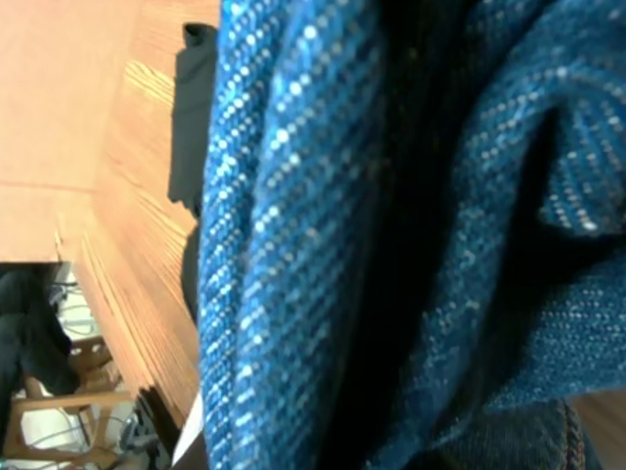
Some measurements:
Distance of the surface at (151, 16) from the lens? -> approx. 0.736 metres
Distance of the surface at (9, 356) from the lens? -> approx. 1.717 metres
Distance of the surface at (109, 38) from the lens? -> approx. 0.770 metres
